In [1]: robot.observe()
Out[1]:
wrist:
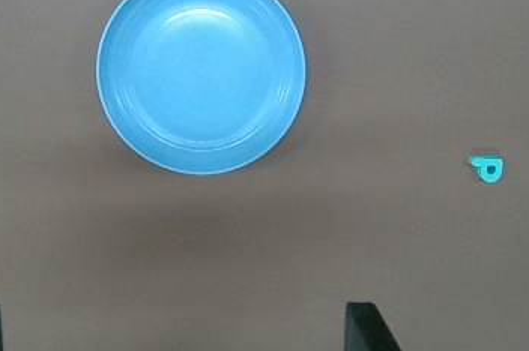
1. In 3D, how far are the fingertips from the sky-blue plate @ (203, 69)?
It measures 0.411 m.
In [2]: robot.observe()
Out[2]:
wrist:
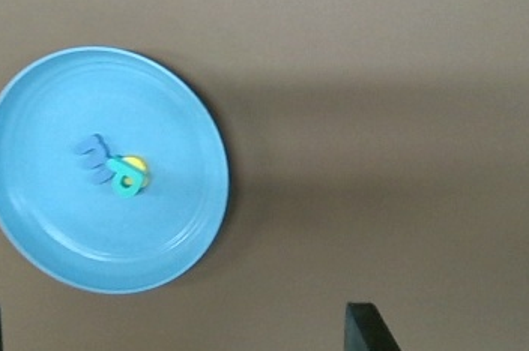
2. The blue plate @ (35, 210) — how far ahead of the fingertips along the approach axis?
The blue plate @ (35, 210): 0.305 m.
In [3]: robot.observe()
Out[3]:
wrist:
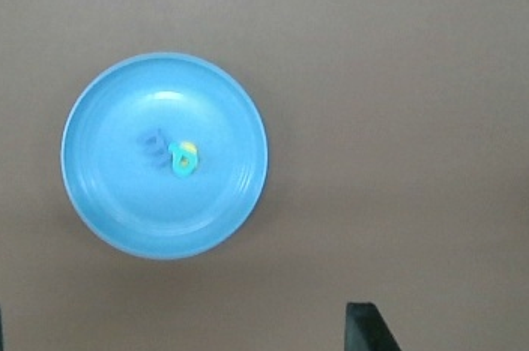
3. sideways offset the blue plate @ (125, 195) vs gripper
About 0.075 m left, I think.
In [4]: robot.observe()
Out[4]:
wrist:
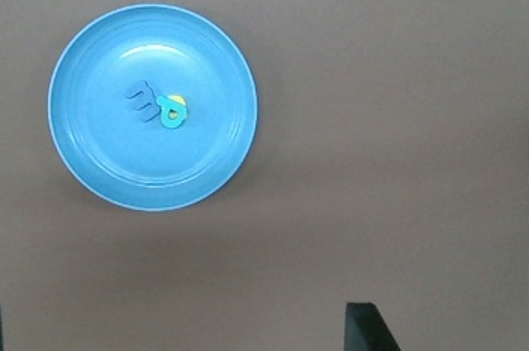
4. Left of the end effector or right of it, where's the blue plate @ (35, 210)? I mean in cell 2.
Left, that's it.
